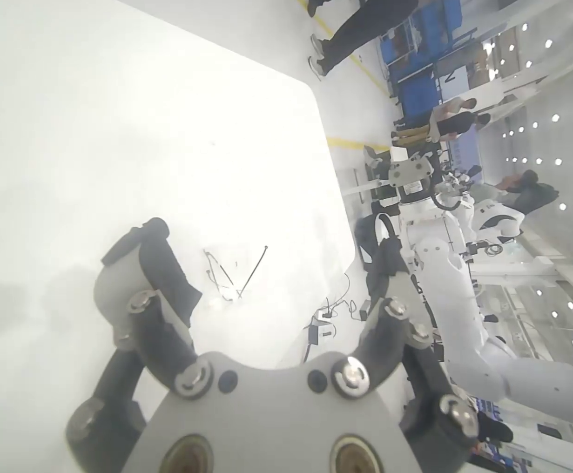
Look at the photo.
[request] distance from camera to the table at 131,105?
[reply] 25.8 centimetres
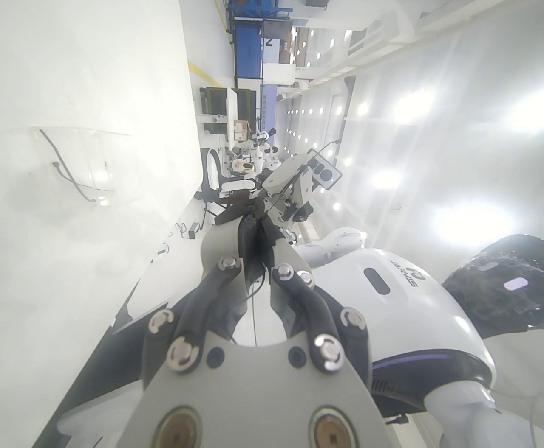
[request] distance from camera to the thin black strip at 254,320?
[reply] 38.2 centimetres
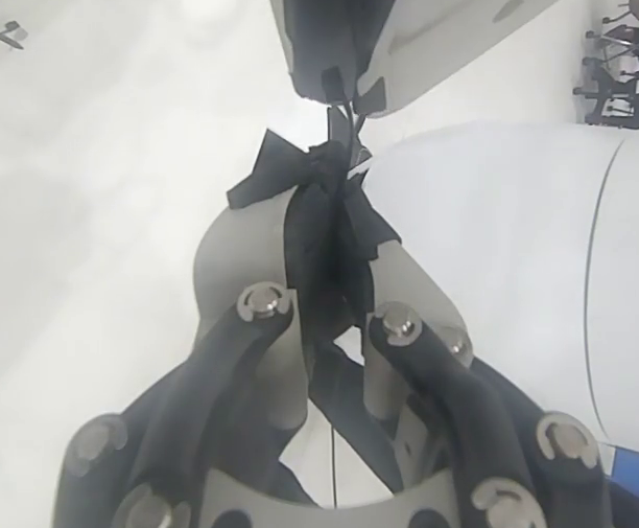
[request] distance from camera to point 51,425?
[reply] 28.5 centimetres
